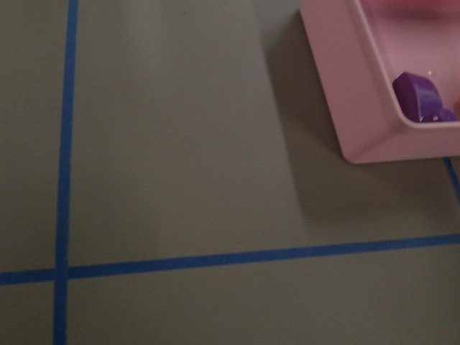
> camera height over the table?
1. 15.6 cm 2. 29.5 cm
2. 29.5 cm
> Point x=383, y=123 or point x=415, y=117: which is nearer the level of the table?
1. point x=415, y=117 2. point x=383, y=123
1. point x=415, y=117
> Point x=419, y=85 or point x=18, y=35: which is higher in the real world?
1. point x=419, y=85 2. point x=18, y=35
1. point x=419, y=85
